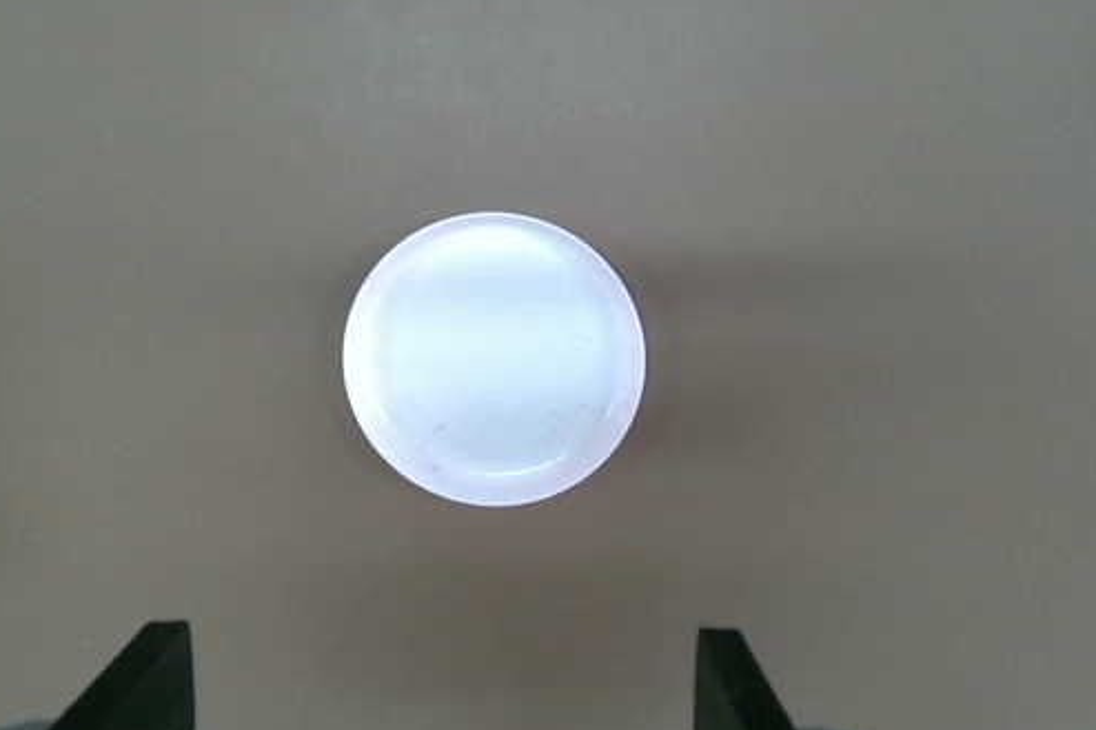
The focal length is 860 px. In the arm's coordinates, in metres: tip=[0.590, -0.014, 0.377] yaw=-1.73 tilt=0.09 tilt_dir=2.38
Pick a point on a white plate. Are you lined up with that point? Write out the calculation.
White plate: at (491, 353)
Spot straight below the gripper: (515, 319)
Error right in the image: about -0.015 m
Error up in the image: about -0.022 m
Image right, in the arm's axes = (cos(yaw), sin(yaw)) = (cos(-1.73), sin(-1.73)) = (-0.159, -0.987)
Image up, in the arm's axes = (-sin(yaw), cos(yaw)) = (0.987, -0.159)
Move = error right * image right + error up * image up = -0.015 * (-0.159, -0.987) + (-0.022) * (0.987, -0.159) = (-0.019, 0.018) m
Goal = tip + move = (0.590, -0.014) + (-0.019, 0.018) = (0.571, 0.004) m
Length of the move = sqrt((-0.019)^2 + 0.018^2) = 0.026 m
Lined up (within 0.02 m)? 0.026 >= 0.02, so no
